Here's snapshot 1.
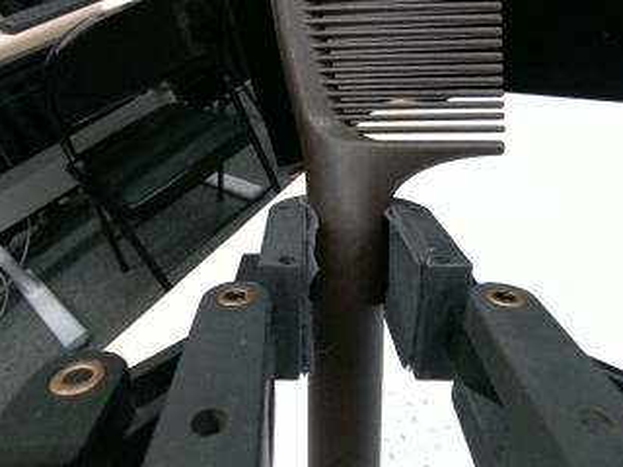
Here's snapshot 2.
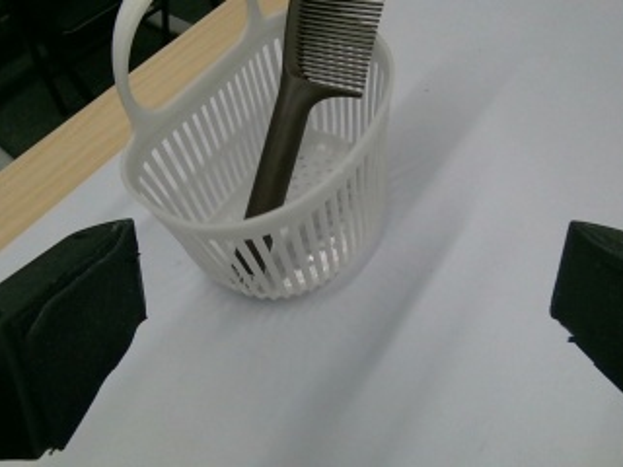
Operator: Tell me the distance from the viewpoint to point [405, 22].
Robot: 36.5 centimetres
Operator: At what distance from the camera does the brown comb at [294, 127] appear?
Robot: 20.9 centimetres
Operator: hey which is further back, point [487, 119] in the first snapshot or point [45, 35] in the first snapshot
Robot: Point [45, 35] in the first snapshot
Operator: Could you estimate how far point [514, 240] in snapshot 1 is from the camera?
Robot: 30.7 centimetres
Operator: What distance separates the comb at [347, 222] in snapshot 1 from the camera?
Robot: 9.9 centimetres
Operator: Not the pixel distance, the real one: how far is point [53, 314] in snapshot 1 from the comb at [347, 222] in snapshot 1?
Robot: 146.8 centimetres
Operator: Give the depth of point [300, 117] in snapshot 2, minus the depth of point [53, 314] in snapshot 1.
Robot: -109.3 centimetres
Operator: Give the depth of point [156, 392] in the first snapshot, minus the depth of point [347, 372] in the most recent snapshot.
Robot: -14.2 centimetres
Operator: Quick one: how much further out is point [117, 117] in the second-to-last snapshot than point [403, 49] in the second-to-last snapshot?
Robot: 135.6 centimetres
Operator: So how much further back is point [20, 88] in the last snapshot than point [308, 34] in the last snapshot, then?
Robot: 125.8 centimetres
